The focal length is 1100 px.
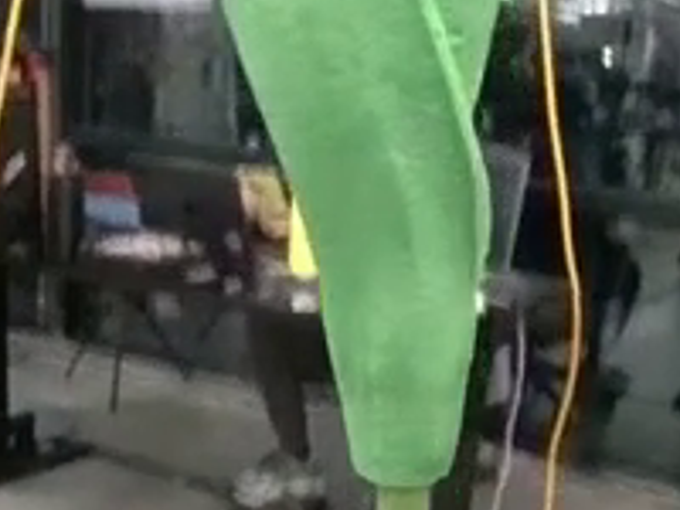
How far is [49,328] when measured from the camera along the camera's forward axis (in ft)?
12.572

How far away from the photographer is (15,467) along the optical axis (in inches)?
117.39

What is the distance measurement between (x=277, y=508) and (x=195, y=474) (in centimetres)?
30.8

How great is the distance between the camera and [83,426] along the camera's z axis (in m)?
3.345

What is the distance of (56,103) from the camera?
2258mm

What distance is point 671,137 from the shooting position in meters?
3.366

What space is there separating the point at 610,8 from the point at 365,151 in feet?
11.410

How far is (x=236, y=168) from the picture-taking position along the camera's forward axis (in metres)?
2.310

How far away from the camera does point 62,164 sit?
2.203m

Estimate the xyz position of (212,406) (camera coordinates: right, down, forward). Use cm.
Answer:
(-42.4, 50.4, 360.4)

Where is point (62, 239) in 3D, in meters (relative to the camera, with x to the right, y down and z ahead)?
(-0.561, -0.027, 2.229)

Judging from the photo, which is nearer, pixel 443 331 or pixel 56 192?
pixel 443 331

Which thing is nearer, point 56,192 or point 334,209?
point 334,209

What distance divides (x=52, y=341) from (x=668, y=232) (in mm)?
2078

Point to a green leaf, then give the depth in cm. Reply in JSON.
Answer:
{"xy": [362, 90], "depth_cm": 9.3}

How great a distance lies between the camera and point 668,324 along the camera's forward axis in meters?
3.393
